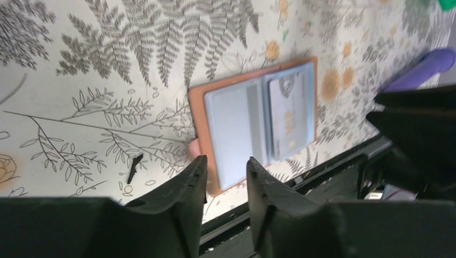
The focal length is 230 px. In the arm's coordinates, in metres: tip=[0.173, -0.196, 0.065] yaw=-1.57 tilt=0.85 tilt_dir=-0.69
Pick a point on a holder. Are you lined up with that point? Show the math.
Holder: pixel (236, 126)
Going straight down, the gripper lands at: (188, 140)
Error right in the image ≈ 0.047 m
Error up in the image ≈ 0.007 m
Image right, in the arm's axes = (cos(yaw), sin(yaw)) = (cos(-1.57), sin(-1.57)) = (0.001, -1.000)
Image up, in the arm's axes = (-sin(yaw), cos(yaw)) = (1.000, 0.001)
Move = error right * image right + error up * image up = 0.047 * (0.001, -1.000) + 0.007 * (1.000, 0.001) = (0.007, -0.047) m
Goal = tip + move = (0.173, -0.196) + (0.007, -0.047) = (0.180, -0.243) m
Distance to move = sqrt(0.007^2 + (-0.047)^2) = 0.048 m
Lined up (within 0.02 m)? 0.048 >= 0.02, so no
